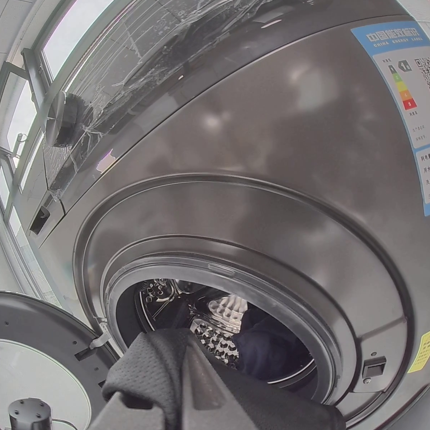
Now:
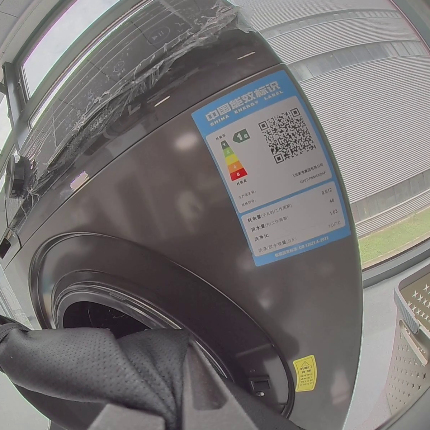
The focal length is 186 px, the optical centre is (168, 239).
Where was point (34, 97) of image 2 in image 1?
[58, 79]
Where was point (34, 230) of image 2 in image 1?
[86, 188]
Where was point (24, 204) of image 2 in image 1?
[75, 152]
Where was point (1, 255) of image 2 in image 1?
[36, 230]
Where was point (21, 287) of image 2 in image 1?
[61, 266]
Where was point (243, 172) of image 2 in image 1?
[413, 103]
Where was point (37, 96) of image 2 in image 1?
[62, 76]
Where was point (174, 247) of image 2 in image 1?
[337, 188]
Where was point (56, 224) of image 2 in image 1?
[126, 170]
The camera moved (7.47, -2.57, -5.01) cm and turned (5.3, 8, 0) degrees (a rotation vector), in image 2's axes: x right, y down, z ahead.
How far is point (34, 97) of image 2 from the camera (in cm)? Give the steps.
Same point in image 1: (58, 79)
Lens distortion: too large to triangulate
Estimated depth: about 111.7 cm
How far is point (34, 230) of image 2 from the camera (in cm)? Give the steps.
Same point in image 1: (86, 188)
Lens distortion: too large to triangulate
Estimated depth: about 21.9 cm
